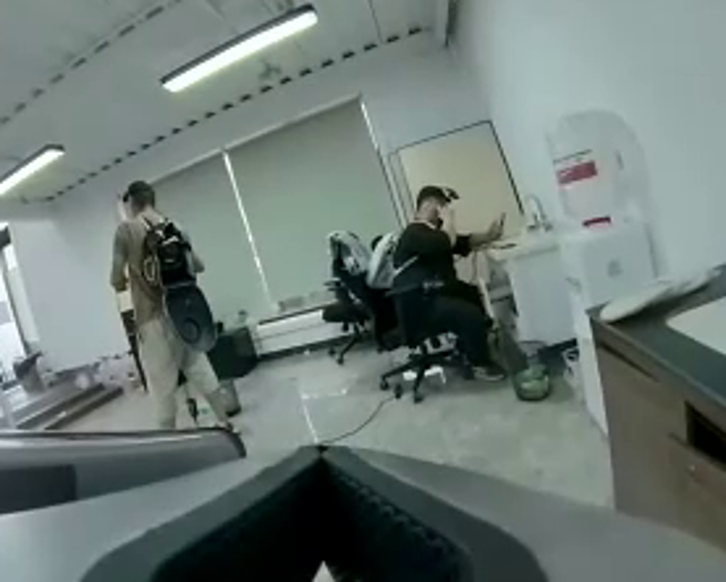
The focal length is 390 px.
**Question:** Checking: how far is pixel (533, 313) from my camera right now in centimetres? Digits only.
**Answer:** 224

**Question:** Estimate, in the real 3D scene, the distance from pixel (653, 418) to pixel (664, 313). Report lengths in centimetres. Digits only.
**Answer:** 23

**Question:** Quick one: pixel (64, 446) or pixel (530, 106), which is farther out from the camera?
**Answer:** pixel (530, 106)

